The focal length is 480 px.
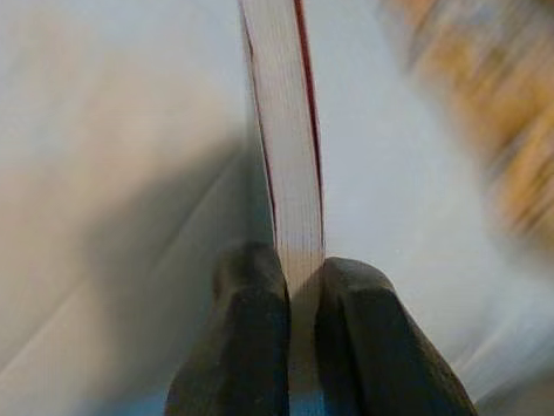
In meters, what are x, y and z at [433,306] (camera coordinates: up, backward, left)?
(-0.066, -0.322, -0.105)

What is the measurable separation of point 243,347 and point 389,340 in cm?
2.0

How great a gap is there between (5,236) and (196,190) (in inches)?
3.73

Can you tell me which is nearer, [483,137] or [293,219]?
[293,219]

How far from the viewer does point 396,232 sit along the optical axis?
0.339m

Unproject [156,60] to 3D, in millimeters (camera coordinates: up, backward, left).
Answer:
(89, -290, 73)

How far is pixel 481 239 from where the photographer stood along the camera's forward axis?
40.1 centimetres

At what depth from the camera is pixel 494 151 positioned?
1.609 feet

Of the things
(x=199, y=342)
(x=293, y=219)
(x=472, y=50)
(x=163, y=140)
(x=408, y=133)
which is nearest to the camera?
(x=199, y=342)

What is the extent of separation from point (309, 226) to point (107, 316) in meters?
0.131

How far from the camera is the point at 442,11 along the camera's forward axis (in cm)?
62.8

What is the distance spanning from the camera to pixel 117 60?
0.889 ft

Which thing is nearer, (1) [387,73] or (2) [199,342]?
(2) [199,342]

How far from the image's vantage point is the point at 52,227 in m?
0.194

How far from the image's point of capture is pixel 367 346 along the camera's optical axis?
0.066 meters

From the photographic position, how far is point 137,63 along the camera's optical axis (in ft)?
0.915

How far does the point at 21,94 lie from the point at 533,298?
0.405 m

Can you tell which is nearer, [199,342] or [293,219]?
[199,342]

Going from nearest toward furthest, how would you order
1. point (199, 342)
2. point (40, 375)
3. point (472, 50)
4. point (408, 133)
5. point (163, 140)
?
point (199, 342) < point (40, 375) < point (163, 140) < point (408, 133) < point (472, 50)

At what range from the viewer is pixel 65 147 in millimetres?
219

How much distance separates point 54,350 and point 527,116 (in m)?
0.476

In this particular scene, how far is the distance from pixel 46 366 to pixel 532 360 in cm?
36.8

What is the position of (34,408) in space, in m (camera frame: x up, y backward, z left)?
(-0.070, -0.160, 0.085)
